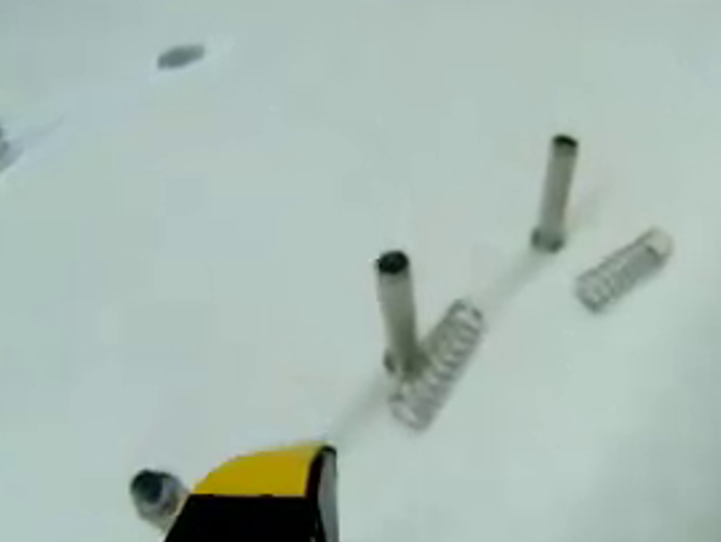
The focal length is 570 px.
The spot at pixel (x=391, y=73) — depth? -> 0.364 m, roughly.
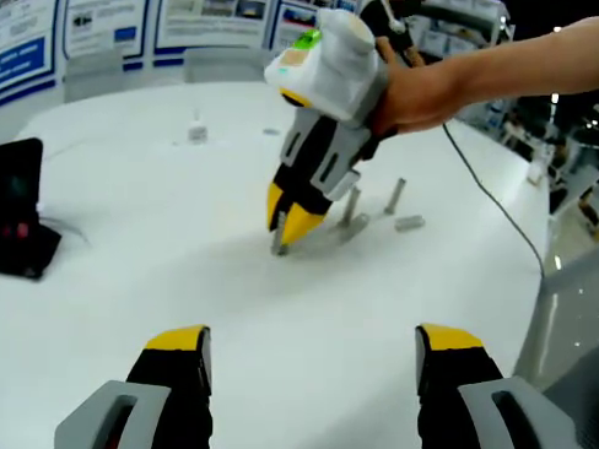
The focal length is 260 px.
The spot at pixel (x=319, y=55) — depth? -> 0.139 m, roughly.
